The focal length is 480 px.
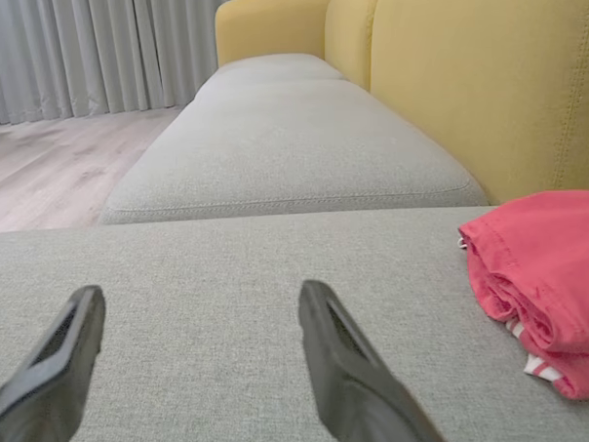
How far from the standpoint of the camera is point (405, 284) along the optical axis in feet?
1.11

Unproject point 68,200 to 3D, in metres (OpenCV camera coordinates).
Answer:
(-0.859, -0.085, 1.732)

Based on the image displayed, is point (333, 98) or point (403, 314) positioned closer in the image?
point (403, 314)

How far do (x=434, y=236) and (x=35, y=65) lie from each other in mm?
3922

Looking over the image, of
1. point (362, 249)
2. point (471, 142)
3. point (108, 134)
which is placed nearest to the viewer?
point (362, 249)

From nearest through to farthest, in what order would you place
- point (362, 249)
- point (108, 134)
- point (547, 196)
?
point (547, 196)
point (362, 249)
point (108, 134)

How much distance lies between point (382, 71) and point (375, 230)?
1107mm

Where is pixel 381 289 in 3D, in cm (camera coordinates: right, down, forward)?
(5.6, 4.6, 33.3)

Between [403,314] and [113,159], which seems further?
[113,159]

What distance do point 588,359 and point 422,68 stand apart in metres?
0.91

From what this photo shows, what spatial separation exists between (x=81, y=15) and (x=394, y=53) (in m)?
3.00

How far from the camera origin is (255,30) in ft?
9.09

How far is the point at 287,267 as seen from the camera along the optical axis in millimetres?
361

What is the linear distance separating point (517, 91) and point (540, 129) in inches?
2.66

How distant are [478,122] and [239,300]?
23.28 inches

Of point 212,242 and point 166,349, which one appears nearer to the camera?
point 166,349

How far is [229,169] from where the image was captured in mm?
717

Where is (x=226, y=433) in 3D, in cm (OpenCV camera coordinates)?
(-3.1, 10.1, 21.9)

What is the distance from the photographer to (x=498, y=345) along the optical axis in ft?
0.93

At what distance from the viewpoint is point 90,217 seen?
156.4cm

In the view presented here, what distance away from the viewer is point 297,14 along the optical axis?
2.74 meters

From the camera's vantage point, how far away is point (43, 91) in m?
3.57

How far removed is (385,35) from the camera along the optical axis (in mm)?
1433
